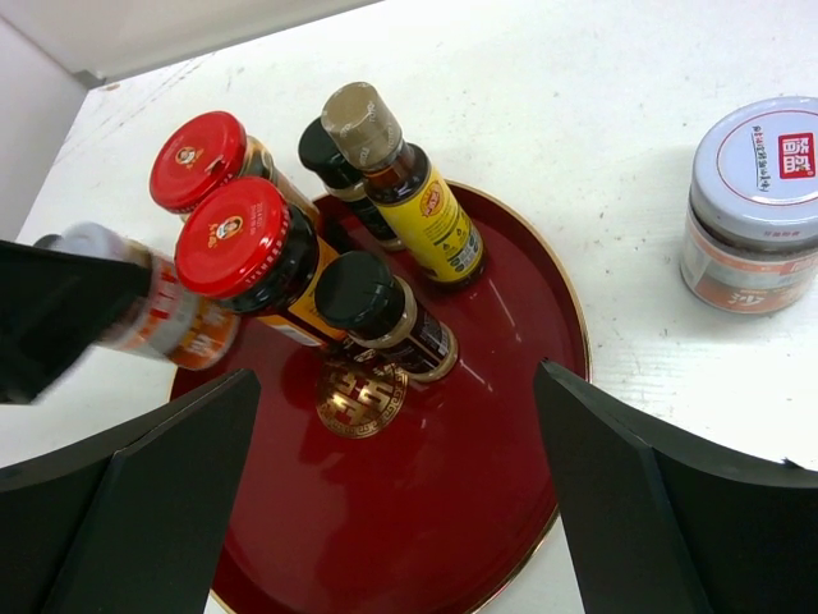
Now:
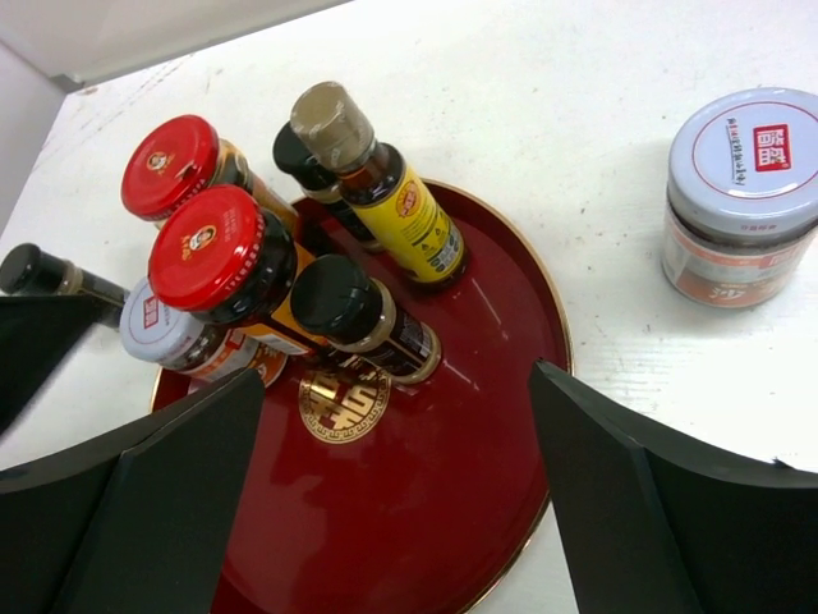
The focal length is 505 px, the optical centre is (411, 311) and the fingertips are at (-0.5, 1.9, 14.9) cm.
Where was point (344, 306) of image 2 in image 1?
[368, 302]
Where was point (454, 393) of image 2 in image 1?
[467, 392]
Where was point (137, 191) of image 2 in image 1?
[165, 183]
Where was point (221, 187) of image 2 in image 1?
[250, 179]
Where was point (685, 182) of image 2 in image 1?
[709, 187]
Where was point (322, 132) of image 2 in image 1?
[353, 131]
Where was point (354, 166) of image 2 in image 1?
[382, 165]
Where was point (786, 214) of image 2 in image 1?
[809, 221]
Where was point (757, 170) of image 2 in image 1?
[781, 177]
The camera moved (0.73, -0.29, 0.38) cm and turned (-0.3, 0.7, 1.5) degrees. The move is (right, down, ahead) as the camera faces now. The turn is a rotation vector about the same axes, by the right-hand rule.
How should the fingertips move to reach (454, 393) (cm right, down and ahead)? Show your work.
In image 1: (467, 392)
Lens distortion: small
With the camera's turn undone = (467, 392) rotated by (0.3, -0.7, -1.5) degrees = (463, 388)
Parallax in x = 463 - 454 = 9 px, too small to triangulate
Estimated depth ≈ 30.5 cm
Right of the camera = (x - centre x) * depth / focal length = (454 - 411) * 30.5 / 505 = 2.6 cm
Down from the camera = (y - centre y) * depth / focal length = (393 - 311) * 30.5 / 505 = 5.0 cm
From the fingertips = (right, down, depth) - fingertips = (2.6, 5.0, 30.5) - (-0.5, 1.9, 14.9) = (3.1, 3.1, 15.6) cm
Between the fingers? no
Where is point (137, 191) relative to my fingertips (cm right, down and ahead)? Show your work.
In image 1: (165, 183)
Lens distortion: small
With the camera's turn undone = (165, 183) rotated by (0.3, -0.7, -1.5) degrees = (154, 186)
Parallax in x = 154 - 137 = 17 px
Pixels from centre = 154 - 411 = -257 px
Depth = (focal length * move right - pixels from centre * move ahead) / parallax = (505 * 0.73 - (-257) * 0.38) / 17 = (368.65 - (-97.66)) / 17 = 466.31 / 17 = 27.4 cm
Right of the camera ≈ -15.0 cm
Down from the camera ≈ -6.6 cm
From the fingertips = (right, down, depth) - fingertips = (-15.0, -6.6, 27.4) - (-0.5, 1.9, 14.9) = (-14.5, -8.5, 12.5) cm
Between the fingers? no
